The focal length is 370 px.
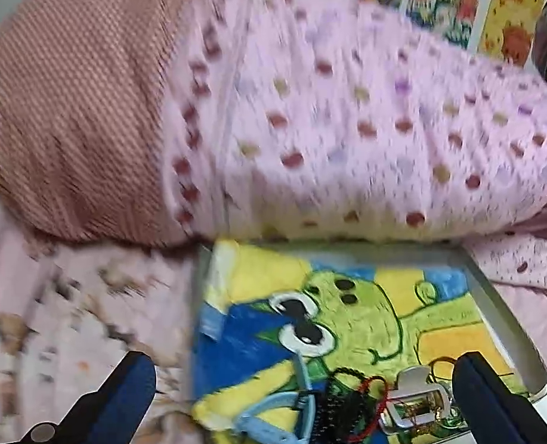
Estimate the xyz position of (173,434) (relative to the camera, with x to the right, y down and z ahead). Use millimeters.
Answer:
(-81, 164, 245)

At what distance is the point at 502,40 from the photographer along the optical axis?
39.14 inches

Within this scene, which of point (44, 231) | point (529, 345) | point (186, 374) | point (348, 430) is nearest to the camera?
point (348, 430)

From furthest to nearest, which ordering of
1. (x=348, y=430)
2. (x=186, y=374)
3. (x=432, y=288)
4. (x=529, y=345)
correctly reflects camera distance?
1. (x=432, y=288)
2. (x=529, y=345)
3. (x=186, y=374)
4. (x=348, y=430)

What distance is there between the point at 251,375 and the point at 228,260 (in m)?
0.122

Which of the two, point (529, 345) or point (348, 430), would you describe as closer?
point (348, 430)

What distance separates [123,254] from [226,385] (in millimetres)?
209

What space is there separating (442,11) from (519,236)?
851 millimetres

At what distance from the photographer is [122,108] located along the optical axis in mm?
318

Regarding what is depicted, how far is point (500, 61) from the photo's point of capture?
1038 millimetres

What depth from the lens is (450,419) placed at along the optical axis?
251mm

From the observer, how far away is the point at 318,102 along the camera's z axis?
1.174 feet

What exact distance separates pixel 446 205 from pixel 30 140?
43.2 centimetres

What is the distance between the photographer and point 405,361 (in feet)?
1.096

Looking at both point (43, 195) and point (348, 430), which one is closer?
point (348, 430)

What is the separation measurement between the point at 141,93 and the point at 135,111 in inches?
0.73

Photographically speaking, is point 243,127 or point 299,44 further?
point 299,44

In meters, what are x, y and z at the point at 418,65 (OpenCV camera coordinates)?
(0.169, -0.191, 0.387)

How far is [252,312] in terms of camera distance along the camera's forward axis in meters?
0.365

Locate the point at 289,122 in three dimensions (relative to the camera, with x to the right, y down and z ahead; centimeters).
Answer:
(1.5, -9.6, 34.4)

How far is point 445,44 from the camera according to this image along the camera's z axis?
0.447 meters

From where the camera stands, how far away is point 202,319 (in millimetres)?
320

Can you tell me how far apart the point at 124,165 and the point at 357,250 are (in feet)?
0.918
